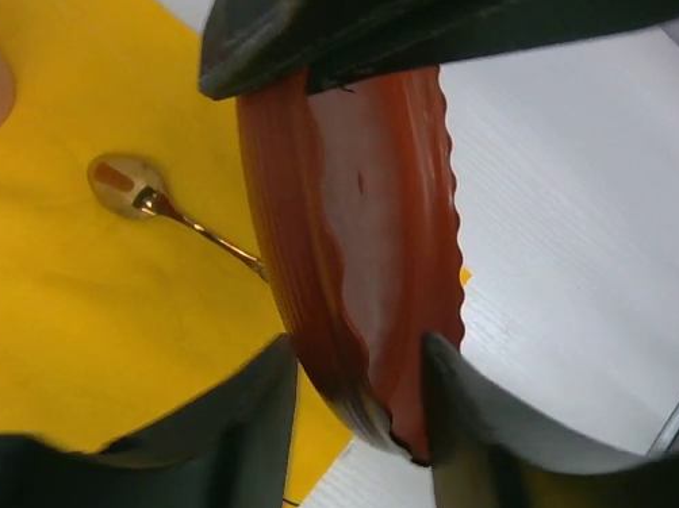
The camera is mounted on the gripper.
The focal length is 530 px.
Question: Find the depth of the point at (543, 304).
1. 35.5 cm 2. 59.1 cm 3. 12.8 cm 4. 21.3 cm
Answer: 1

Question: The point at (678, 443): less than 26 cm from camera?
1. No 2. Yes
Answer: 1

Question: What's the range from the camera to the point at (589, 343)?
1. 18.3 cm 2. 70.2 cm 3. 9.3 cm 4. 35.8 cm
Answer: 4

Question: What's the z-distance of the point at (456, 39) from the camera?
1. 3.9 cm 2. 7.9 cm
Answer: 2

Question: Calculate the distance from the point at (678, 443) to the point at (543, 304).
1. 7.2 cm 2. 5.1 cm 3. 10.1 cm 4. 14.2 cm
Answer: 4

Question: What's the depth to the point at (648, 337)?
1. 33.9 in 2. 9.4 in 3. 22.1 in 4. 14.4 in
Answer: 4

